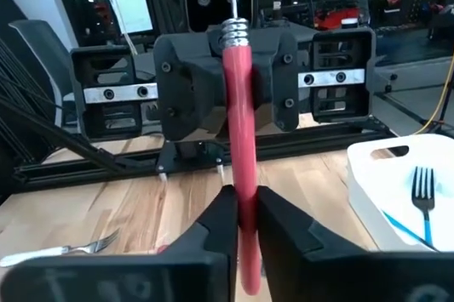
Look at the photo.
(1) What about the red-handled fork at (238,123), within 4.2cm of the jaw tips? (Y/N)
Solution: Y
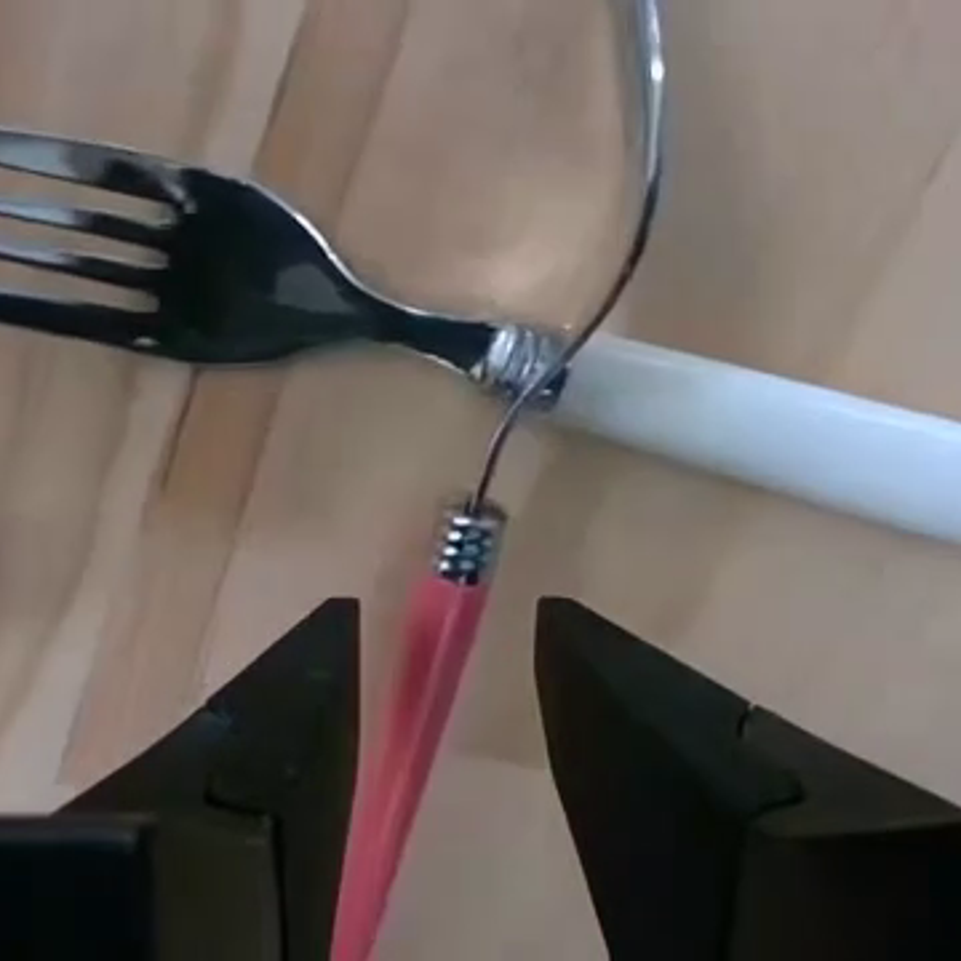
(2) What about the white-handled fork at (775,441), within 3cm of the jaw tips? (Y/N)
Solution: N
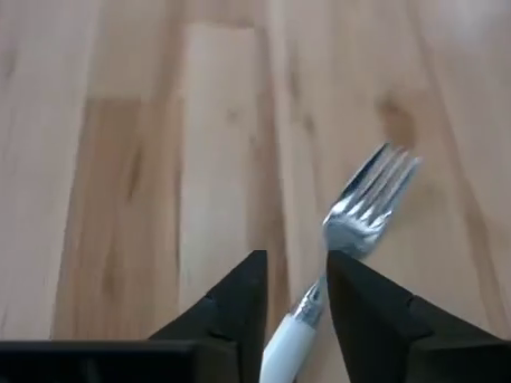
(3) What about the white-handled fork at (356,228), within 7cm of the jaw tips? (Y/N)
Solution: Y
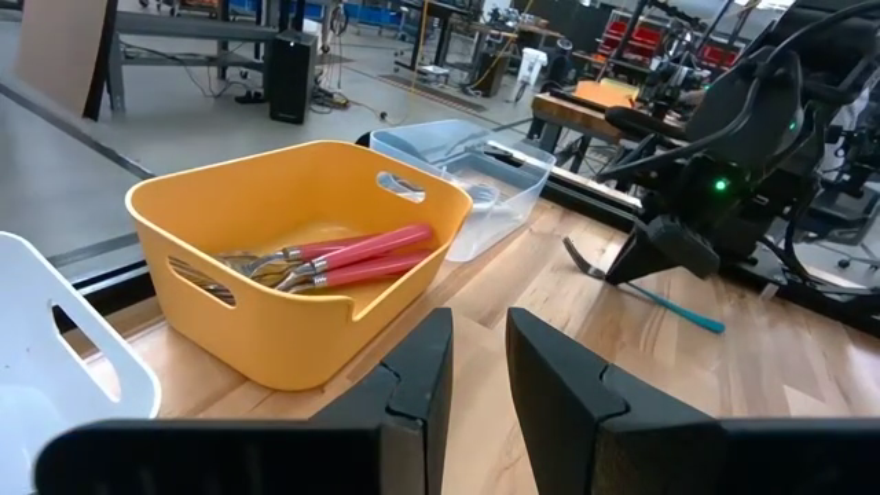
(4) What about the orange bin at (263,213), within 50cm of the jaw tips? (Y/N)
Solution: Y
